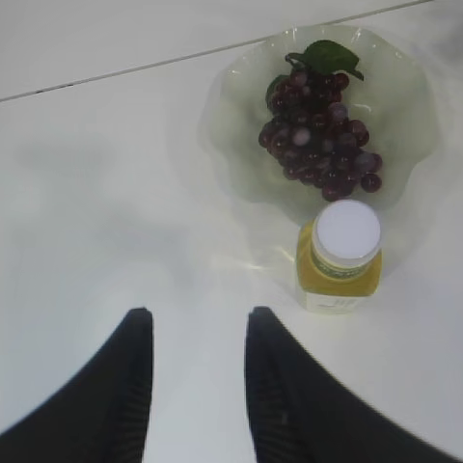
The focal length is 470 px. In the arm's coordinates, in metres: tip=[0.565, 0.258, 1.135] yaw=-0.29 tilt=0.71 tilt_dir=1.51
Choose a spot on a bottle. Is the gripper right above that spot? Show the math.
Bottle: at (340, 258)
Going straight down, the gripper lands at: (265, 366)
Gap right in the image ≈ 0.057 m
Gap up in the image ≈ 0.059 m
Image right, in the arm's axes = (cos(yaw), sin(yaw)) = (cos(-0.29), sin(-0.29)) = (0.958, -0.286)
Image up, in the arm's axes = (-sin(yaw), cos(yaw)) = (0.286, 0.958)
Move = gap right × image right + gap up × image up = 0.057 × (0.958, -0.286) + 0.059 × (0.286, 0.958) = (0.071, 0.040) m
New position = tip + move = (0.565, 0.258) + (0.071, 0.040) = (0.636, 0.298) m
Length of the move = √(0.071² + 0.040²) = 0.081 m
Lined up (within 0.02 m)? 0.081 ≥ 0.02, so no
